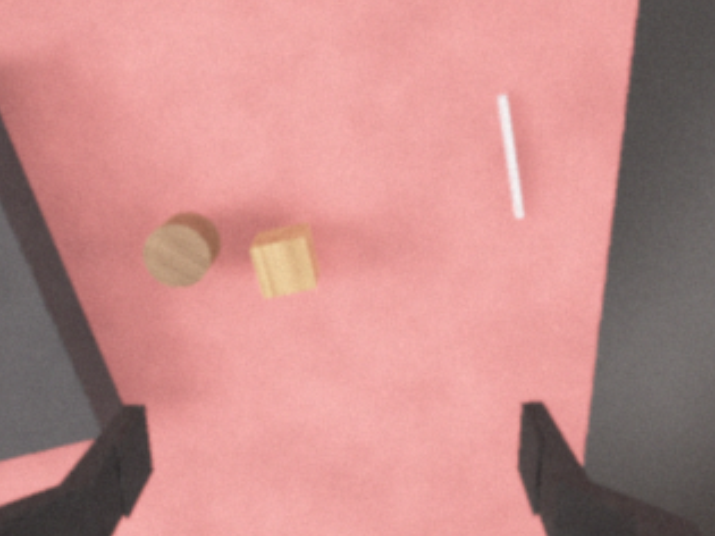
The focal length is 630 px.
Q1. So how far away from us is the block at <284, 260> in this picture?
A1. 33.2cm

Q2. Estimate depth: the cylinder at <182, 250>.
A2. 33.3cm

Q3. What depth would a depth sensor at the camera report for the point at <1, 391>?
A3. 35.5cm

Q4. Can you tell how far the point at <436, 255> is from the camera?
A4. 36.1cm

Q5. how far away is the point at <511, 321> from the camera in this shot
A5. 37.5cm

Q6. From this vantage point, how far off is the point at <552, 67>?
A6. 32.5cm

